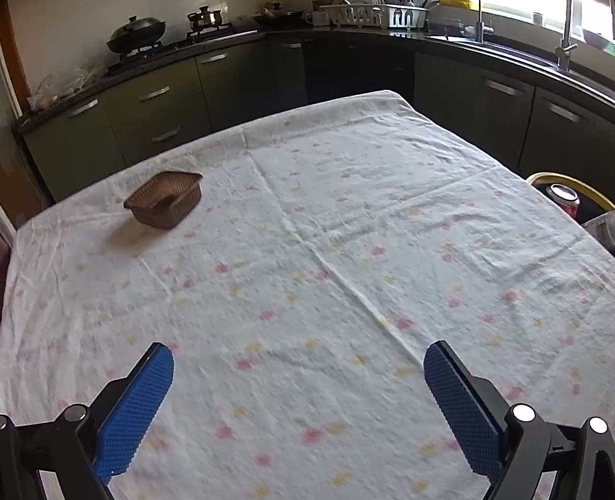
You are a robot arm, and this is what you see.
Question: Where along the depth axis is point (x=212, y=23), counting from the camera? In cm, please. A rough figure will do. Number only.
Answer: 131

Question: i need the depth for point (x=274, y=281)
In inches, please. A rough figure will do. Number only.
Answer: 9

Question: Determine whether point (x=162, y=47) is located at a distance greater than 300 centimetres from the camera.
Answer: Nope

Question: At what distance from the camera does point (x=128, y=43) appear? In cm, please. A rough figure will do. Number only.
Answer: 110

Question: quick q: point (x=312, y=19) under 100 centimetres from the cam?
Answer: Nope

